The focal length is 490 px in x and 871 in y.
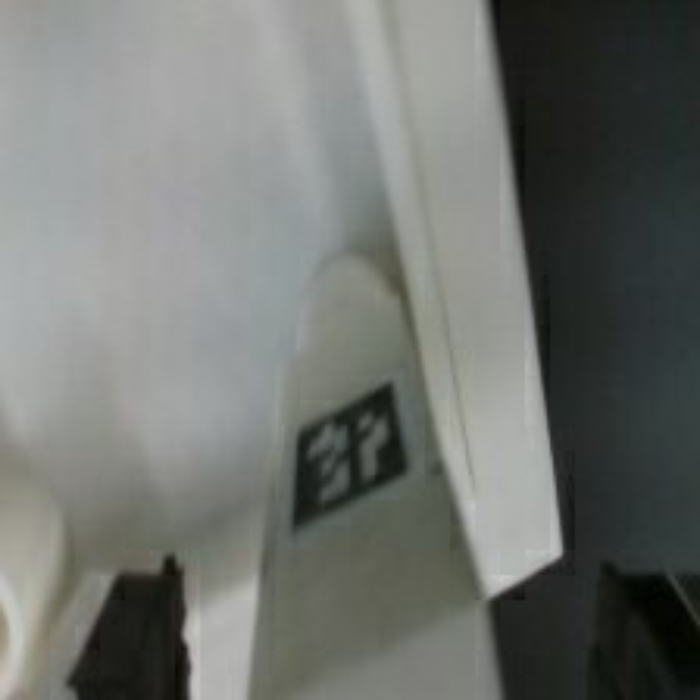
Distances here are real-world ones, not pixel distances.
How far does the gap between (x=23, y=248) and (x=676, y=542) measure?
0.727 ft

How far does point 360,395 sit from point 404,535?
3.0cm

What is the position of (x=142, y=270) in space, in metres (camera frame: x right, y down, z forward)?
(-0.062, -0.012, 0.145)

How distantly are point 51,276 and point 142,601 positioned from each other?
3.70 inches

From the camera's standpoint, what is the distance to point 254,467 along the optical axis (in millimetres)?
160

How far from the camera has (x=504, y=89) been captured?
5.58 inches

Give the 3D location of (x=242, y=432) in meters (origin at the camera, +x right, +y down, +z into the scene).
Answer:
(-0.036, 0.016, 0.158)

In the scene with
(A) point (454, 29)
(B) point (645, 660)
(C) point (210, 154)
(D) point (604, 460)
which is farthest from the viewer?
(D) point (604, 460)

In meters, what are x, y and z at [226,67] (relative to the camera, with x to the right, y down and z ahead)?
(-0.035, -0.043, 0.135)

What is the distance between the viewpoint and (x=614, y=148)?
0.15 m

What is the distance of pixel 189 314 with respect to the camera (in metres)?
0.15

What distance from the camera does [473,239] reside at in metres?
0.12

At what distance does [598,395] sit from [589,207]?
0.04 m

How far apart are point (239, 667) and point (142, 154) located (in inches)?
3.40

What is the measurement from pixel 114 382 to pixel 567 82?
0.471ft

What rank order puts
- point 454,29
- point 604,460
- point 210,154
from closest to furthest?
point 454,29 < point 210,154 < point 604,460

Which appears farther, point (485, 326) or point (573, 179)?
point (573, 179)

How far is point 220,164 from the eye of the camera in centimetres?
14.0

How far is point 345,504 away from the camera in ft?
0.27

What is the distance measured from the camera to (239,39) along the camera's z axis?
134 millimetres

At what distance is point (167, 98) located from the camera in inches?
5.34

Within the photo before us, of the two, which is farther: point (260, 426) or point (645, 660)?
point (260, 426)

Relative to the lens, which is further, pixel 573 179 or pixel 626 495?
pixel 626 495
